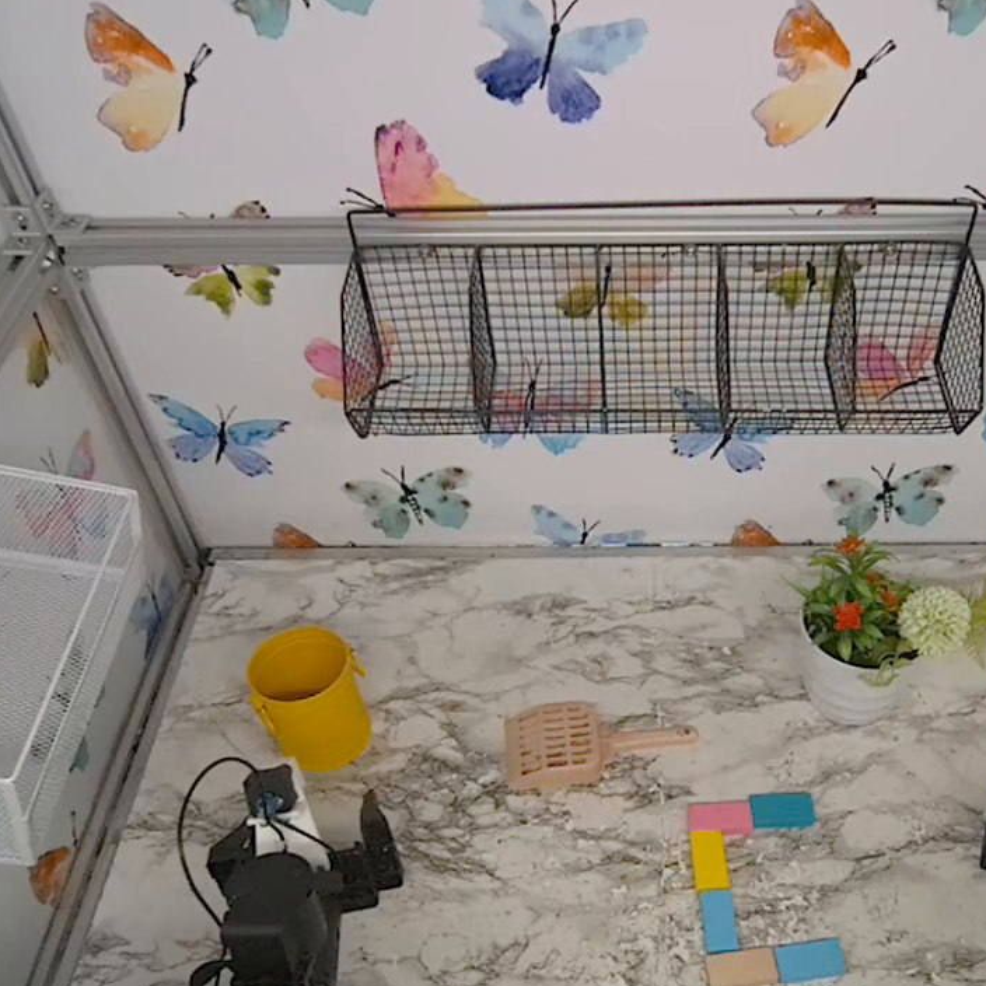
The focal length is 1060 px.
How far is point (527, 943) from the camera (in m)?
0.93
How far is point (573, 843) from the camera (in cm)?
99.5
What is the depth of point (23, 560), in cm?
82.5
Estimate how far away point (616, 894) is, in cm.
96.3
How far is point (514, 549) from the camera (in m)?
1.28
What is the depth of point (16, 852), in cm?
67.3
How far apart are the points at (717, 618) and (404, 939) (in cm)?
48.1
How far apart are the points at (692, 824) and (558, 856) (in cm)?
13.1
